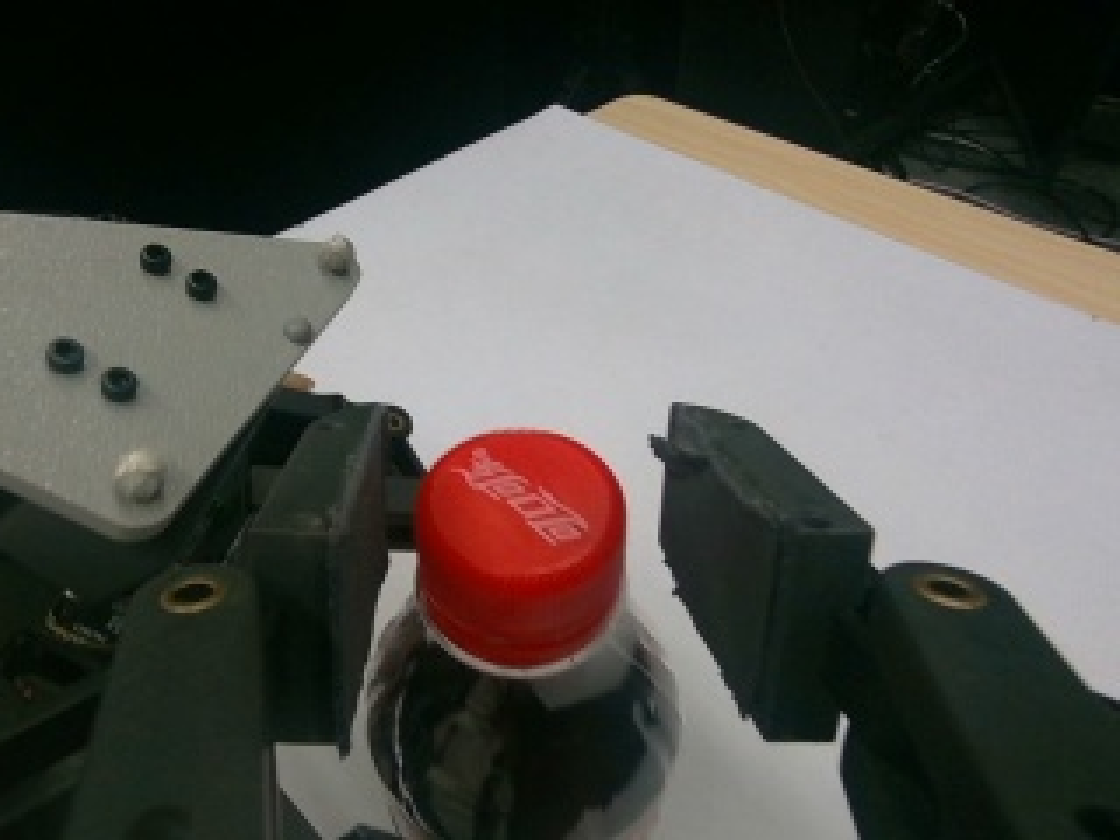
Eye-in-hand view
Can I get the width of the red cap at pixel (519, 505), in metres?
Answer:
About 0.028 metres.
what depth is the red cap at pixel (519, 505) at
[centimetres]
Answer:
About 10.5 centimetres.
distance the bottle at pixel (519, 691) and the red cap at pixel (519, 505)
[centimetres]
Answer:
About 3.5 centimetres.
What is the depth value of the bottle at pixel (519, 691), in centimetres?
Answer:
About 12.1 centimetres.
